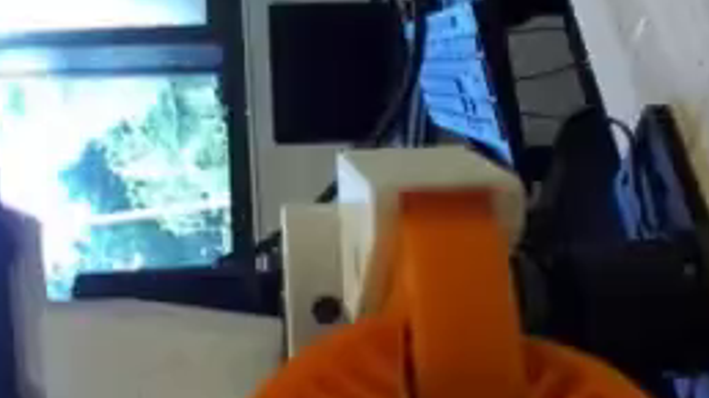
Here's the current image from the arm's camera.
Do you think point (658, 220) or point (144, 141) is closer to the camera? Use a full sentence. Checking point (658, 220) against point (144, 141), the one with less depth is point (658, 220).
For the log: distance between point (144, 141) and point (114, 4)? Use a full sentence. The distance from point (144, 141) to point (114, 4) is 0.49 m.
What's the depth to point (182, 6)? Use a full sentence. The estimated depth of point (182, 6) from the camera is 3.48 m.
Point (366, 64) closer than point (188, 182)? Write 1 for yes and 0 for no. 1
What depth does the camera see point (81, 163) at? Use a full sentence. The camera sees point (81, 163) at a depth of 3.33 m.
